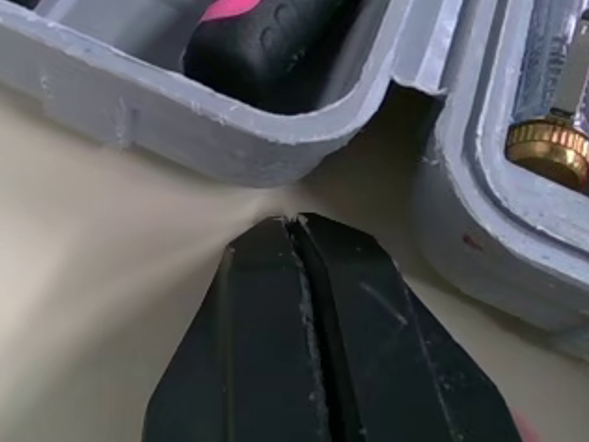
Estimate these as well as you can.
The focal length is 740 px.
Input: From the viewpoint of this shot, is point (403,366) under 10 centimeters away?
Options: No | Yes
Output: Yes
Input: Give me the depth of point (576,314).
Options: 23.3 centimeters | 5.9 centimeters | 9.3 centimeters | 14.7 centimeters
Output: 9.3 centimeters
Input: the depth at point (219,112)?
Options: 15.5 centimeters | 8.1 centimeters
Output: 8.1 centimeters
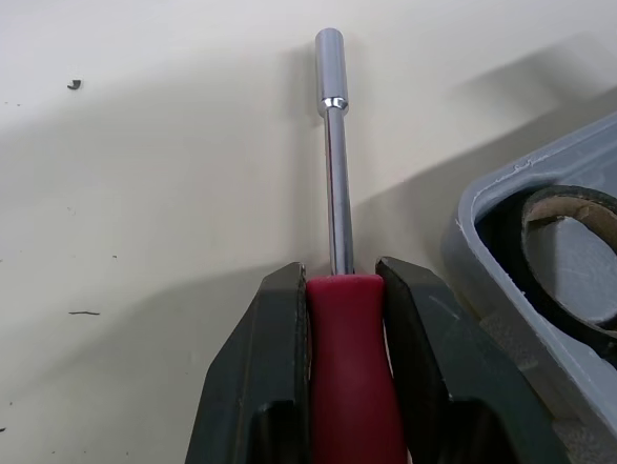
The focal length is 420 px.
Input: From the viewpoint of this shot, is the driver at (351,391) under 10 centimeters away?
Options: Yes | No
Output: Yes
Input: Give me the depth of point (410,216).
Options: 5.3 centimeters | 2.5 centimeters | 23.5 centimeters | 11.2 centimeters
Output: 11.2 centimeters
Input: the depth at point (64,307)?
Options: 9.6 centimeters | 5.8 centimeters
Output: 9.6 centimeters
